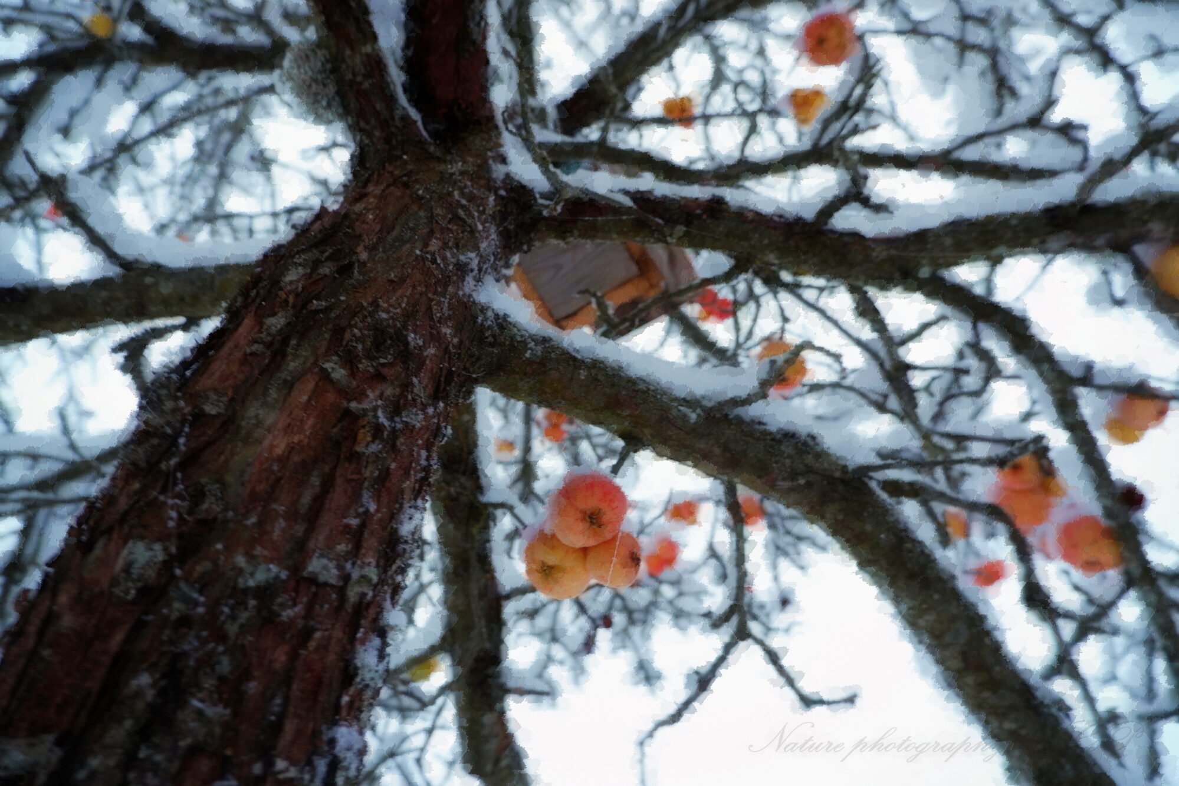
further back: the orange apple at (587,509) or the cluster of apples at (1032,520) - the cluster of apples
the cluster of apples at (1032,520) real width - 171 mm
grip width for the orange apple at (587,509) - 57 mm
